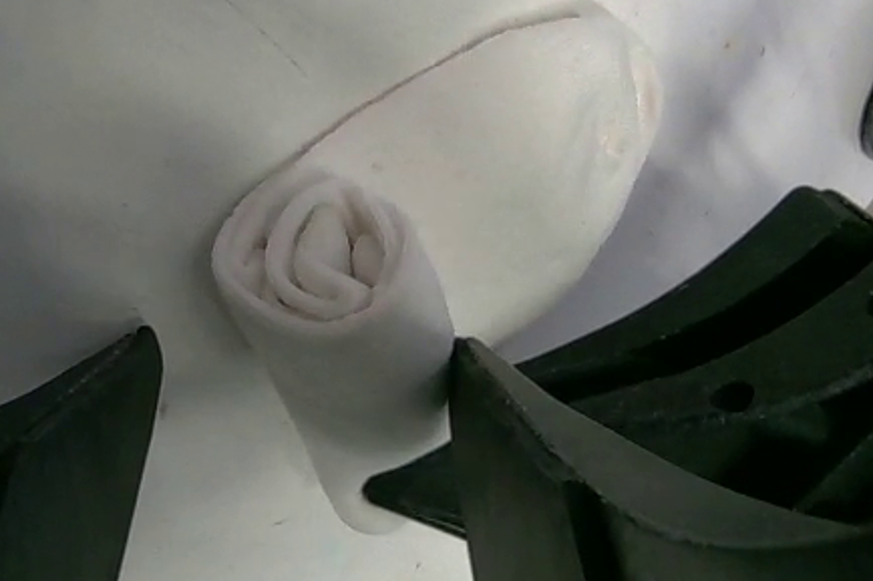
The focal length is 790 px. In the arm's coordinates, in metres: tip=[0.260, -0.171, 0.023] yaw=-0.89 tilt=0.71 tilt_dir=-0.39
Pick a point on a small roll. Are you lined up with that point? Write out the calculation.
Small roll: at (322, 270)
Where the gripper would land if lowered straight down: (295, 349)
Gap right in the image ≈ 0.003 m
Gap up in the image ≈ 0.018 m
Image right, in the arm's axes = (cos(yaw), sin(yaw)) = (cos(-0.89), sin(-0.89)) = (0.629, -0.777)
Image up, in the arm's axes = (-sin(yaw), cos(yaw)) = (0.777, 0.629)
Move = gap right · image right + gap up · image up = 0.003 · (0.629, -0.777) + 0.018 · (0.777, 0.629) = (0.016, 0.009) m
New position = tip + move = (0.260, -0.171) + (0.016, 0.009) = (0.276, -0.162) m
Length of the move = √(0.016² + 0.009²) = 0.018 m
Lined up (within 0.02 m)? 0.018 < 0.02, so yes
